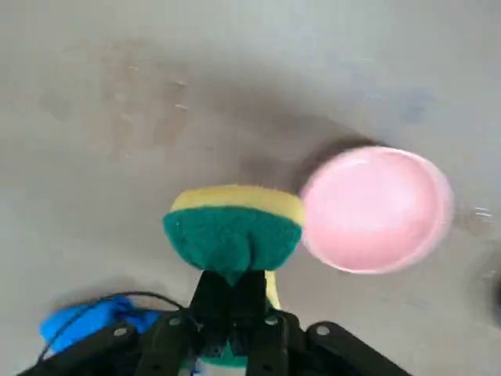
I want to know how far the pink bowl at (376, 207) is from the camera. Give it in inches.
approximately 13 in
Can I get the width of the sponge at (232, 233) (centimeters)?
approximately 6 cm
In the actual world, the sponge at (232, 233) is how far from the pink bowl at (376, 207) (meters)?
approximately 0.24 m
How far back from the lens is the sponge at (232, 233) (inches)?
approximately 5 in
